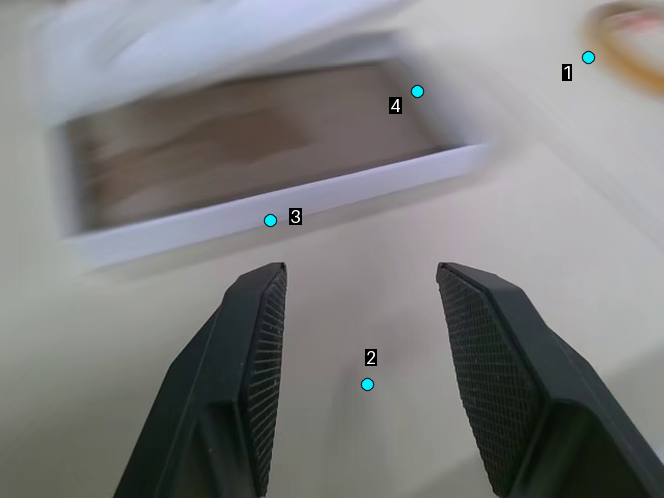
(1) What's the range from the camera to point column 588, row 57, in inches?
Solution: Roughly 12 inches.
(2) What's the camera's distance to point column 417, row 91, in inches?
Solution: Roughly 9 inches.
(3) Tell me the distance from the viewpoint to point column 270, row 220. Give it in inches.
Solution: Roughly 7 inches.
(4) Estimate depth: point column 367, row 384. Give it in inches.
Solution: Roughly 4 inches.
